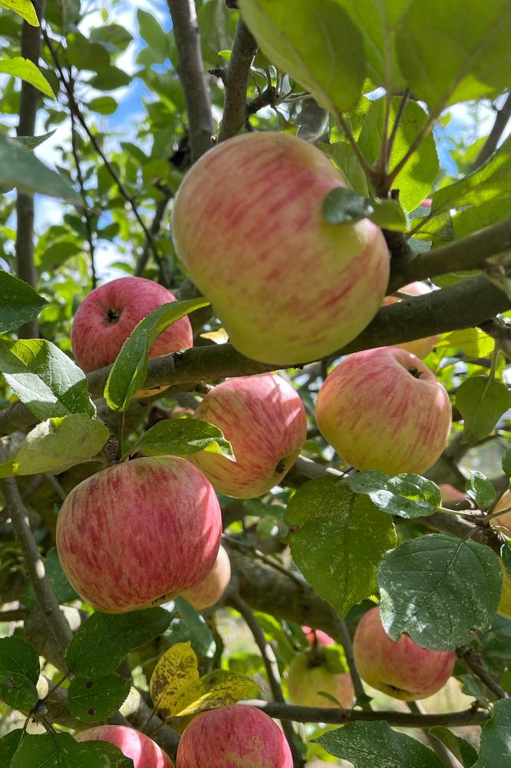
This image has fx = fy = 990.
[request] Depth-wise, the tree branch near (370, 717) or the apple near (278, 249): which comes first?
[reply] It looks like the apple is nearer.
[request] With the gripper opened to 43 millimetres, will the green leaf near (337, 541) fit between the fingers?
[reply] No
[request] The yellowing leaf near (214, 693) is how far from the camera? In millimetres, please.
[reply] That's 531 millimetres.
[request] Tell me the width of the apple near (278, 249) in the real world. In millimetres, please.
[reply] roughly 66 millimetres
